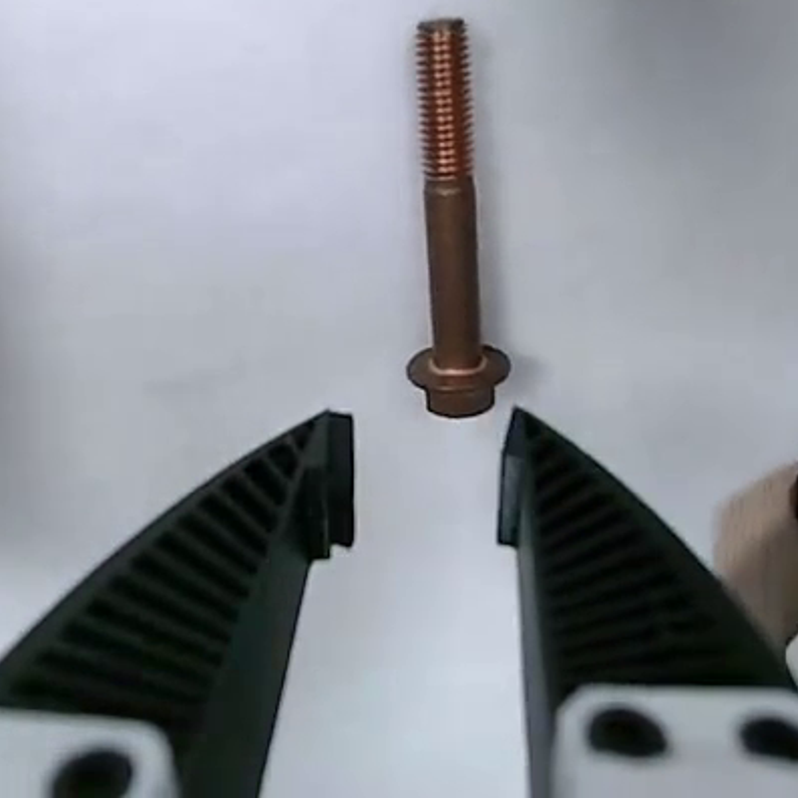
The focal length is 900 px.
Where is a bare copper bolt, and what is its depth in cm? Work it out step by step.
Pixel: (453, 216)
Endpoints: (458, 19), (458, 417)
Size in pixels = 417 - 19 = 398 px
Actual size ≈ 7.4 cm
Distance from the camera = focal length × actual size / size in pixels = 900 × 7.4 / 398 = 16.7 cm
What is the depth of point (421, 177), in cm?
17.3
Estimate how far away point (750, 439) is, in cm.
20.2
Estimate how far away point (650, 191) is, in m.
0.176
